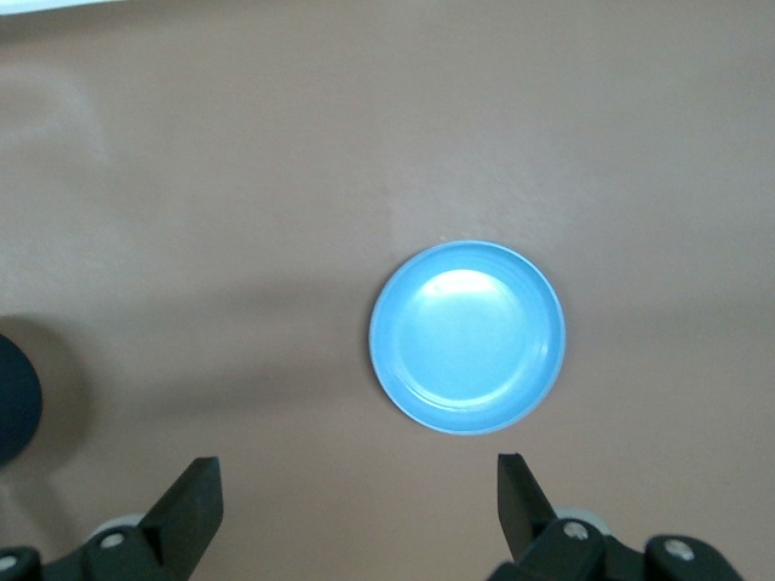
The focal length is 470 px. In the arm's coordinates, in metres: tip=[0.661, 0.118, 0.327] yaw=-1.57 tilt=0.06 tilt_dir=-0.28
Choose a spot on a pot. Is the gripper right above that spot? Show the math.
Pot: pixel (16, 401)
Going straight down, the gripper lands at: (372, 334)
Offset right in the picture ≈ -0.340 m
Offset up in the picture ≈ -0.057 m
Picture right, in the arm's axes = (cos(yaw), sin(yaw)) = (cos(-1.57), sin(-1.57)) = (0.001, -1.000)
Picture up, in the arm's axes = (-sin(yaw), cos(yaw)) = (1.000, 0.001)
Move = offset right · picture right + offset up · picture up = -0.340 · (0.001, -1.000) + (-0.057) · (1.000, 0.001) = (-0.057, 0.340) m
New position = tip + move = (0.661, 0.118) + (-0.057, 0.340) = (0.604, 0.458) m
Distance to move = √((-0.057)² + 0.340²) = 0.345 m
Lined up (within 0.02 m)? 0.345 ≥ 0.02, so no
